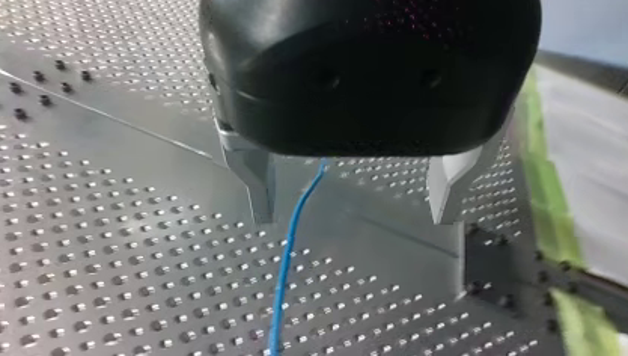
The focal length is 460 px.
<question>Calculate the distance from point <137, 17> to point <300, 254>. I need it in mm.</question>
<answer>430 millimeters</answer>
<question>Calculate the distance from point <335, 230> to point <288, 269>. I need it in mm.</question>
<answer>70 millimeters</answer>
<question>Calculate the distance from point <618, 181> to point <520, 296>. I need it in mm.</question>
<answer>354 millimeters</answer>
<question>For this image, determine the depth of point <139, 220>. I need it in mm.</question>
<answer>360 millimeters</answer>
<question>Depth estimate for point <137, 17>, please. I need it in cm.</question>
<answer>62.1 centimeters</answer>
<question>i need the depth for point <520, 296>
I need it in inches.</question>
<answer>16.1 inches</answer>
